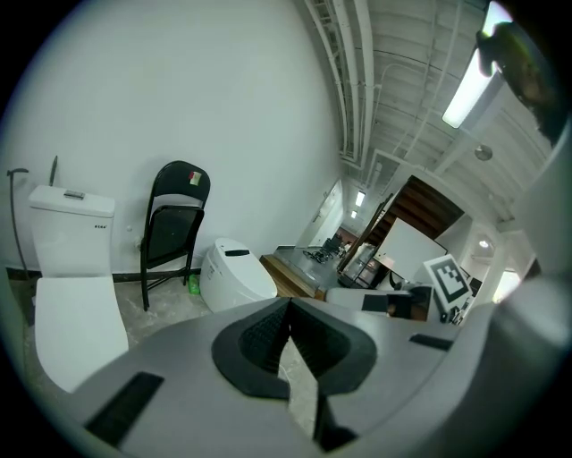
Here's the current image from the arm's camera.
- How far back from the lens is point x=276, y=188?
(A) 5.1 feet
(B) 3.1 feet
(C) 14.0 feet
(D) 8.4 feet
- (A) 5.1 feet
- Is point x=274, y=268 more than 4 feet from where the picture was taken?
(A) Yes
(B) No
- (A) Yes
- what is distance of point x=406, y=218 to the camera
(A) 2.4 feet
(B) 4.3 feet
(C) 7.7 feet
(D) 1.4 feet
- (C) 7.7 feet
